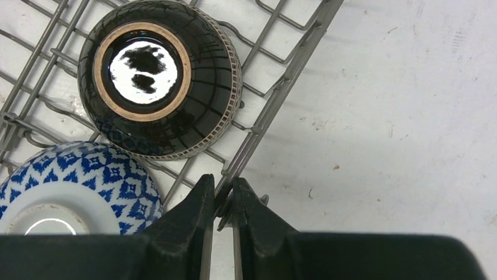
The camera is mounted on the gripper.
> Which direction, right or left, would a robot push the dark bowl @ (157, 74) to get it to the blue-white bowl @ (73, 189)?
left
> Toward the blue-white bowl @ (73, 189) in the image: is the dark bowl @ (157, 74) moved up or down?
down
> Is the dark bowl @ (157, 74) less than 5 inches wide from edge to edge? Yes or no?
Yes
